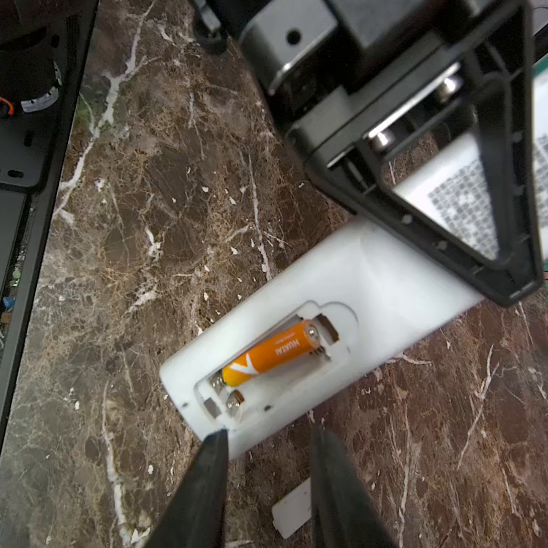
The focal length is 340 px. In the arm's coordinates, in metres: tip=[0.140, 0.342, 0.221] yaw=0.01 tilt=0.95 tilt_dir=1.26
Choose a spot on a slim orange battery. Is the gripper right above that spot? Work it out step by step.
Slim orange battery: pixel (296, 341)
Going straight down, the gripper lands at: (155, 430)
Error right in the image: about 0.017 m
Error up in the image: about 0.031 m
Image right, in the arm's axes = (cos(yaw), sin(yaw)) = (cos(0.01), sin(0.01)) = (1.000, 0.010)
Image up, in the arm's axes = (-sin(yaw), cos(yaw)) = (-0.010, 1.000)
Move = error right * image right + error up * image up = 0.017 * (1.000, 0.010) + 0.031 * (-0.010, 1.000) = (0.017, 0.031) m
New position = tip + move = (0.140, 0.342) + (0.017, 0.031) = (0.157, 0.373) m
Length of the move = sqrt(0.017^2 + 0.031^2) = 0.035 m
Lined up (within 0.02 m)? 0.035 >= 0.02, so no
